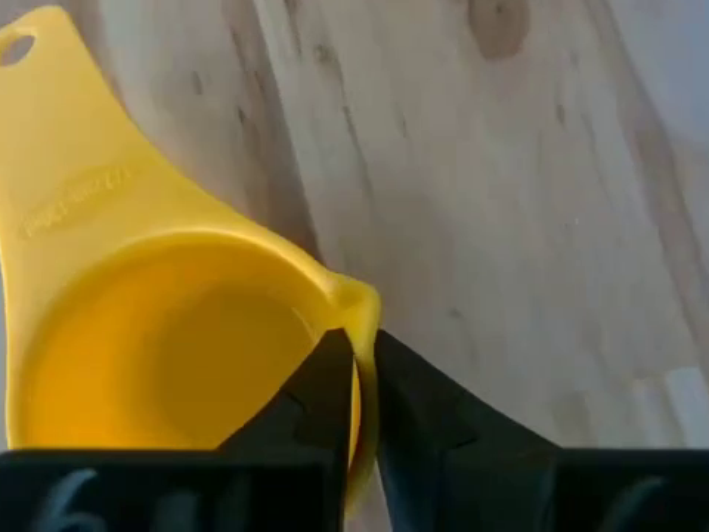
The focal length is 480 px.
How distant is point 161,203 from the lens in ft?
0.314

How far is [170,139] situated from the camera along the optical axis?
0.432 ft

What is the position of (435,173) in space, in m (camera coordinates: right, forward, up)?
(0.022, 0.133, 0.025)

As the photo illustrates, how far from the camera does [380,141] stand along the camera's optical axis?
0.438 ft

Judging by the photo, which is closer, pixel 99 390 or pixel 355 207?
pixel 99 390

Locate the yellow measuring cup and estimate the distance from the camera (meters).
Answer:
(138,355), 0.111 meters

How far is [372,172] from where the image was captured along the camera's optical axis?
0.133 metres

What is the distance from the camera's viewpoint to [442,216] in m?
0.132

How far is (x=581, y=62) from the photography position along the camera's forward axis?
0.450 feet

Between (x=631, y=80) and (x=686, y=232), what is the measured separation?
4.4 centimetres

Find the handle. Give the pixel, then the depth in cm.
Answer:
(27, 104), 10.0 cm

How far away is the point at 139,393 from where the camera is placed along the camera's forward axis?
0.365 feet

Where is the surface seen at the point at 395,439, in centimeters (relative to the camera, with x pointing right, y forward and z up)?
(0.7, 7.9, -2.9)

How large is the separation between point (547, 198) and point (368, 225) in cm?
4.9

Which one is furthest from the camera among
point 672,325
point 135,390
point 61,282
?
point 672,325

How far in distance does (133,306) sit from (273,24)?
0.290 ft

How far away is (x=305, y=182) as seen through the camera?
0.132m

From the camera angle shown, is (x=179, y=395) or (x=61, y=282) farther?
(x=179, y=395)
